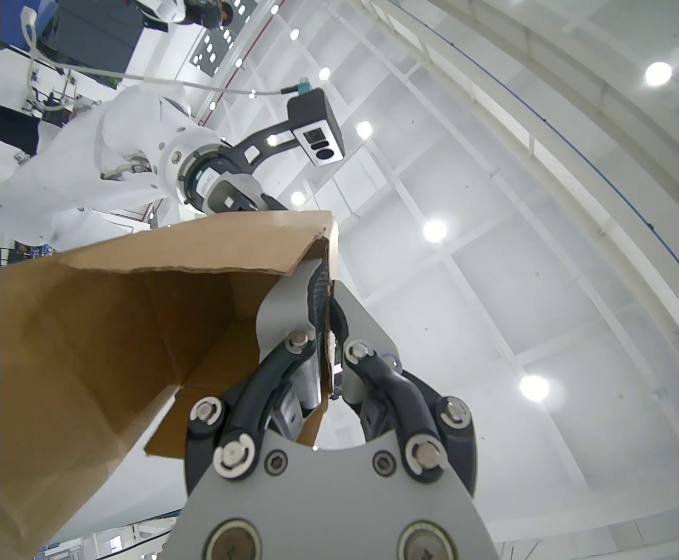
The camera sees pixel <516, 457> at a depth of 431 cm.
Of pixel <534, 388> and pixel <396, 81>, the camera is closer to pixel <534, 388>.
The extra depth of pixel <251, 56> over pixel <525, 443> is 304 cm.
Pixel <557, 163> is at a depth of 344 cm.
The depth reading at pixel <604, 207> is 303 cm.
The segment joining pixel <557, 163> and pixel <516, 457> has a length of 494 cm.
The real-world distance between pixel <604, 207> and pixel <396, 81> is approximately 466 cm.
